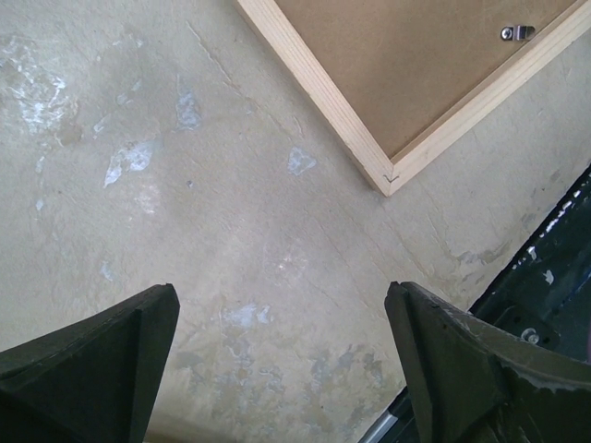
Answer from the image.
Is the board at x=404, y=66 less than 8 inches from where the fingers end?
yep
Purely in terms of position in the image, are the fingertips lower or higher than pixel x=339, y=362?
higher
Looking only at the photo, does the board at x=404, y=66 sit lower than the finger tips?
nope
